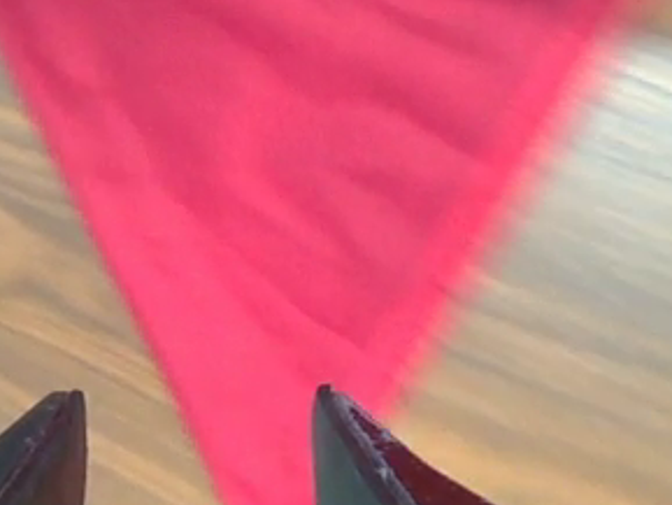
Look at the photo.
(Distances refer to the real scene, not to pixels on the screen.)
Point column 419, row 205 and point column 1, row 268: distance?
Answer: About 17.5 centimetres.
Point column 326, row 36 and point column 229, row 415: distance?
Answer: About 14.5 centimetres.
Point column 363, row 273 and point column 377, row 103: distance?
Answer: About 5.3 centimetres.
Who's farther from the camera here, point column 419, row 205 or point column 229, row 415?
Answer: Point column 229, row 415.
